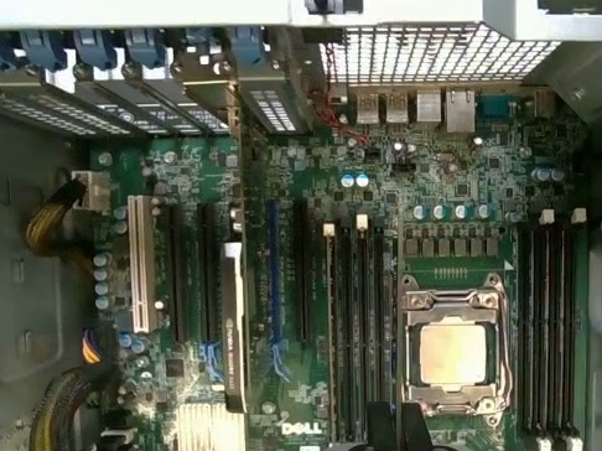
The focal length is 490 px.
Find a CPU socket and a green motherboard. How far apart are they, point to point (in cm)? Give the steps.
CPU socket: pixel (458, 368), depth ≈ 31.5 cm
Green motherboard: pixel (342, 219), depth ≈ 29.9 cm
Offset in the image plane ≈ 12.0 cm
Depth offset = 31.5 - 29.9 = 1.6 cm
Distance = √(offset in the image plane² + depth offset²) = √(12.0² + 1.6²) = 12.1 cm
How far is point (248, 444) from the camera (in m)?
0.322
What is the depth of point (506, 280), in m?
0.319
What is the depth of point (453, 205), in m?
0.316
